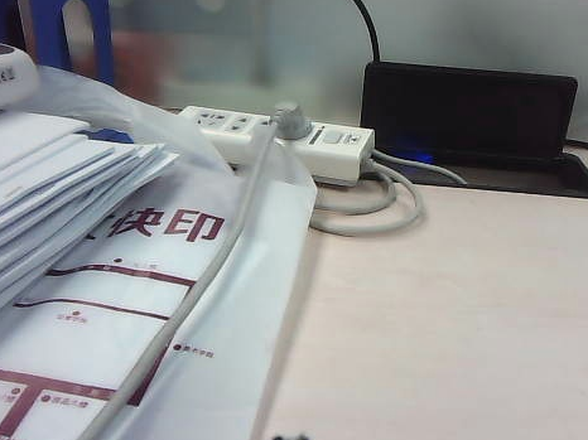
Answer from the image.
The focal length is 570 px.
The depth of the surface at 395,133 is 63.1 cm.
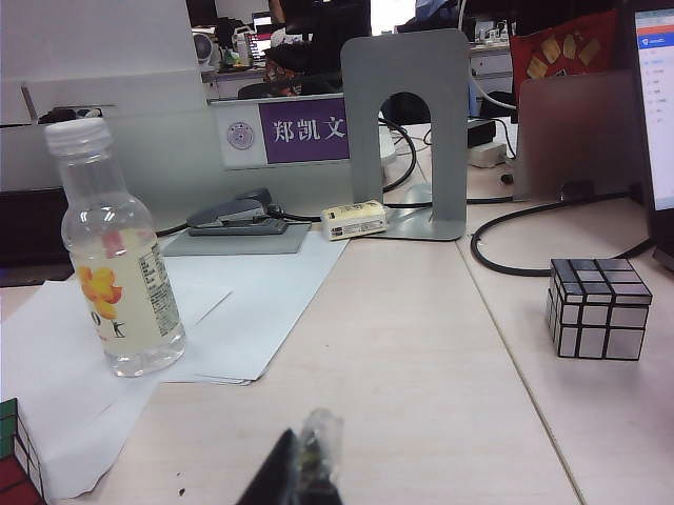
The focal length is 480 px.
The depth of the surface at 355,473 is 29.2 cm.
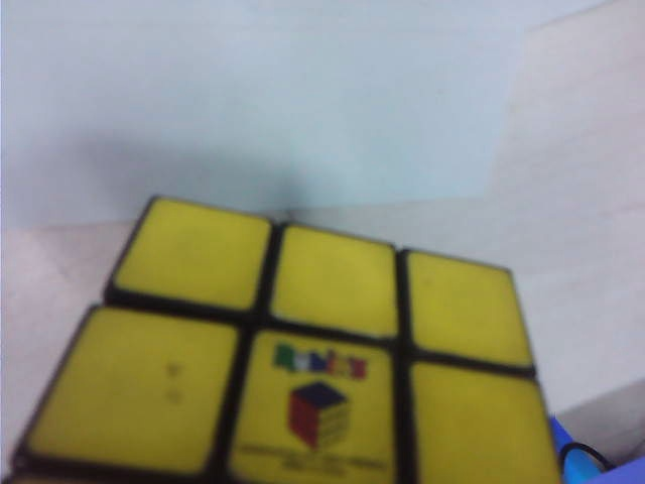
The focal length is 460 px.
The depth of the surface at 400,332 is 6.1 cm.
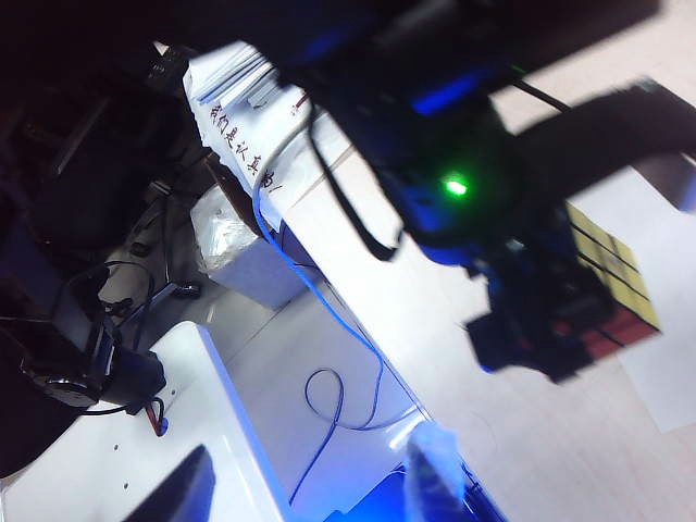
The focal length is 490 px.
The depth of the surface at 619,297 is 23.0 cm.
